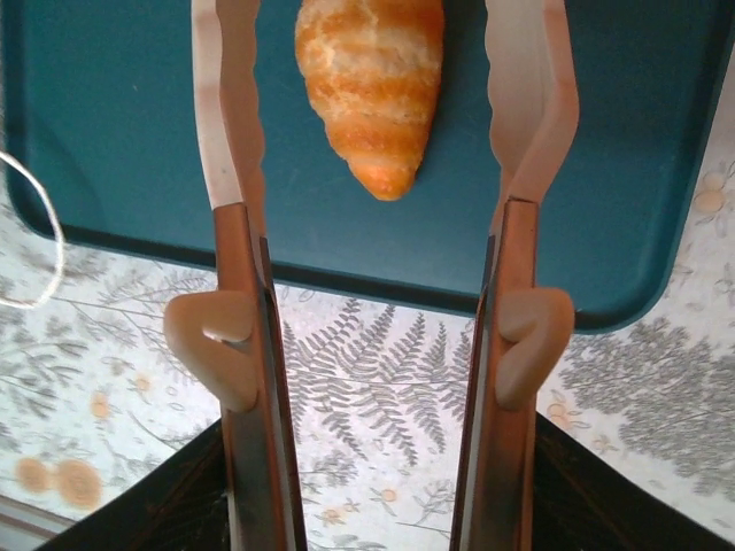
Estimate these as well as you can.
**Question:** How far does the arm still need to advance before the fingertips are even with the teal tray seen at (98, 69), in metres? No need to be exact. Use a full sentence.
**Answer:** Along the tool axis, the teal tray seen at (98, 69) sits beyond the tool tip by 0.22m.

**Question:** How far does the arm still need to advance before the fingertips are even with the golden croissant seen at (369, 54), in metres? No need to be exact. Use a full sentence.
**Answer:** Along the tool axis, the golden croissant seen at (369, 54) sits beyond the tool tip by 0.13m.

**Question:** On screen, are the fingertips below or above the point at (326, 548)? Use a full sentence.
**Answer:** The fingertips appear above the point at (326, 548) in the picture.

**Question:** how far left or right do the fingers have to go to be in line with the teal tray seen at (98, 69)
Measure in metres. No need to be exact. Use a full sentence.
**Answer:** Centering the tool tip on the teal tray seen at (98, 69) calls for a sideways translation of 0.16m left.

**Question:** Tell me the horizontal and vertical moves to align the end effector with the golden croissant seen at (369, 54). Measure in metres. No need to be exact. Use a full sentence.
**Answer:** To face the golden croissant seen at (369, 54) head-on, the hand should translate 0.00m left and 0.07m up.

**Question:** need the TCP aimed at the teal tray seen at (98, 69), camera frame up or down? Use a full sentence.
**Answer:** From the wrist cam's viewpoint, getting the tool on the teal tray seen at (98, 69) means going up.

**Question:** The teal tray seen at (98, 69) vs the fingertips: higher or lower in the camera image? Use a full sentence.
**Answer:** In the camera image, the teal tray seen at (98, 69) appears higher than the fingertips.

